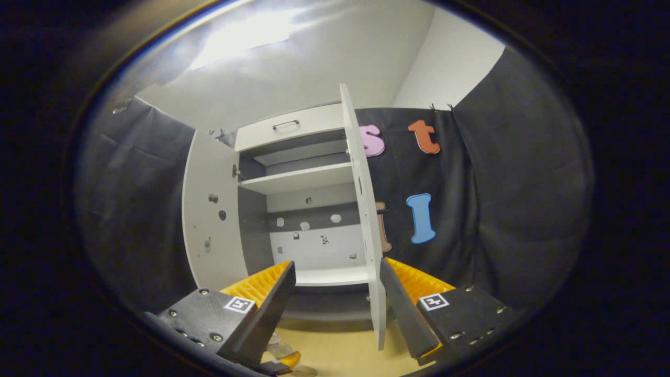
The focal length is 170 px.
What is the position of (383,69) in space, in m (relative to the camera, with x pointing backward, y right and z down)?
(-1.490, 0.595, -1.748)

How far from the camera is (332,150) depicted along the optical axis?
0.82 m

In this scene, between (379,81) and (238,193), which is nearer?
(238,193)

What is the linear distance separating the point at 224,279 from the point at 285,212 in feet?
1.69

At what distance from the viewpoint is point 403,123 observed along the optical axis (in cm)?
96.3

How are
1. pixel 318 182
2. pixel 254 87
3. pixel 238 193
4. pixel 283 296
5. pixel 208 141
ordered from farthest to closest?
pixel 254 87
pixel 318 182
pixel 238 193
pixel 208 141
pixel 283 296

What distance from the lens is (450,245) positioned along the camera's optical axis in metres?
0.80

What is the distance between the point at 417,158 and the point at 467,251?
76.5 cm

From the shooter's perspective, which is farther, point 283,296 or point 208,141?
point 208,141

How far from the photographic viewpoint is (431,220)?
2.747 ft

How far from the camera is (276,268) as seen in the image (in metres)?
0.13

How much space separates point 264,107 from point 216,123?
32.59 inches

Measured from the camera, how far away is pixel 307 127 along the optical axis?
23.79 inches

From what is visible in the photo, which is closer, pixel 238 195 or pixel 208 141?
pixel 208 141

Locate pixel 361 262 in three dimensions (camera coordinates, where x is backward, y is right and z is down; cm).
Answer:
(-75.5, 12.9, 39.3)

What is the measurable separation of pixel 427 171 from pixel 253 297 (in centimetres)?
103.6

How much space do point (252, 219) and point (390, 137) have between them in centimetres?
91.5

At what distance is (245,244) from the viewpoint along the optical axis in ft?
1.92

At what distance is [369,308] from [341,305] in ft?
0.47

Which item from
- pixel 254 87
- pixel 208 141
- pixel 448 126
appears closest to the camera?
pixel 208 141

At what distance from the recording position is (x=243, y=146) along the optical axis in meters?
0.61

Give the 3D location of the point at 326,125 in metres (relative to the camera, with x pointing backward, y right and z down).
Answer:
(-0.597, -0.036, -0.291)

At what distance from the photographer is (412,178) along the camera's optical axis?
2.902 feet
